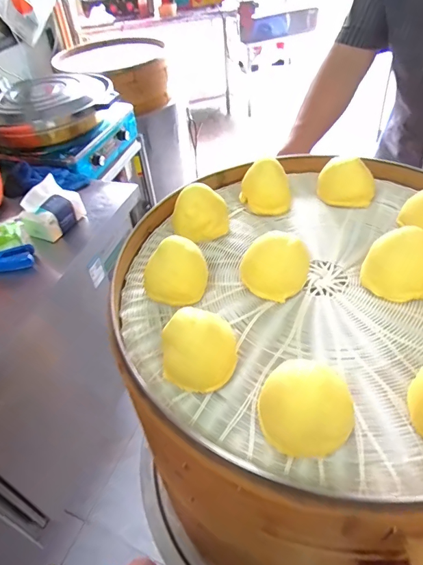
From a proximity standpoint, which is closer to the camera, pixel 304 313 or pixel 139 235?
pixel 304 313

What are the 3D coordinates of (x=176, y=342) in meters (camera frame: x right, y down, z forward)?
(-0.032, 0.054, 0.369)

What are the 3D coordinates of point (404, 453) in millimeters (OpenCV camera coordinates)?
(155, 137, 334)

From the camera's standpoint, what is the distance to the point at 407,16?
0.68 meters

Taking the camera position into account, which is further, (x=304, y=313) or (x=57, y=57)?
(x=57, y=57)

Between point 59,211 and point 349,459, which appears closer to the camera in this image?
point 349,459

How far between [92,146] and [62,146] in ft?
0.30

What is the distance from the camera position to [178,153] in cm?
191.6

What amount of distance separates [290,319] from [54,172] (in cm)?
92.7

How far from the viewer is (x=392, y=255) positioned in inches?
17.27

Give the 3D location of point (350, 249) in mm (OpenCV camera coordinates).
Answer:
(178, -43, 516)

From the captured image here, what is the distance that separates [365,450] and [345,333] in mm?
122

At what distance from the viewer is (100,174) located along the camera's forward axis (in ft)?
4.23

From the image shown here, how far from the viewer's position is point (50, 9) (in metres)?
1.65

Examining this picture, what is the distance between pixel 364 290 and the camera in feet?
1.52

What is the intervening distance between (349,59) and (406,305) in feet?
1.78

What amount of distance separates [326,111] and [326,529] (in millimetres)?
702

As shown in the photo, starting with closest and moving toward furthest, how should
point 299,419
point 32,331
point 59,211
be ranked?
point 299,419 < point 32,331 < point 59,211

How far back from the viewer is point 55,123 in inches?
46.05

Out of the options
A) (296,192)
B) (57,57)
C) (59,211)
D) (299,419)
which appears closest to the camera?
(299,419)

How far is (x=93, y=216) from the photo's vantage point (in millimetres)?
1001

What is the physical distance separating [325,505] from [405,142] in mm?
731

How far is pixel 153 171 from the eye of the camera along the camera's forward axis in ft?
6.10
